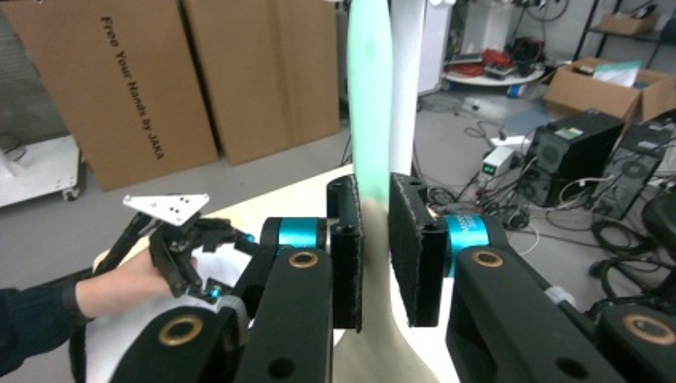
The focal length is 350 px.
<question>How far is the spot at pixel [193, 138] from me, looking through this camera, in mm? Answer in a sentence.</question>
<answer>In camera coordinates, the spot at pixel [193, 138] has a depth of 1928mm.</answer>
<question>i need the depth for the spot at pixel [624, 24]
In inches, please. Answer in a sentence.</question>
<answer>The camera sees the spot at pixel [624, 24] at a depth of 93.7in.</answer>
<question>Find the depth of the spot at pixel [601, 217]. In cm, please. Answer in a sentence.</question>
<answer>The camera is separated from the spot at pixel [601, 217] by 156.7cm.</answer>
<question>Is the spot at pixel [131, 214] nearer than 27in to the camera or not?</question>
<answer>no</answer>
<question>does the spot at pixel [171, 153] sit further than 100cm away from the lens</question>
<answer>yes</answer>
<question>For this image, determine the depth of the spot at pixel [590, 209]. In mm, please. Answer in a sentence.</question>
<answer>From the lens, the spot at pixel [590, 209] is about 1600mm away.</answer>
